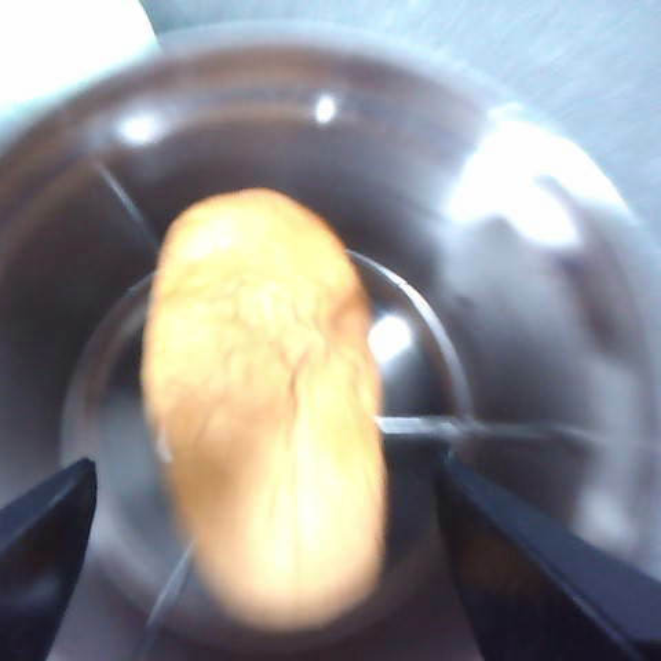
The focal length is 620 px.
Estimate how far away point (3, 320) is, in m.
0.165
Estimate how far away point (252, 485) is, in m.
0.124
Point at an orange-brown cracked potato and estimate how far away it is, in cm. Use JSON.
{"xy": [266, 400], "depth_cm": 12.6}
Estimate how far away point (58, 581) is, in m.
0.105
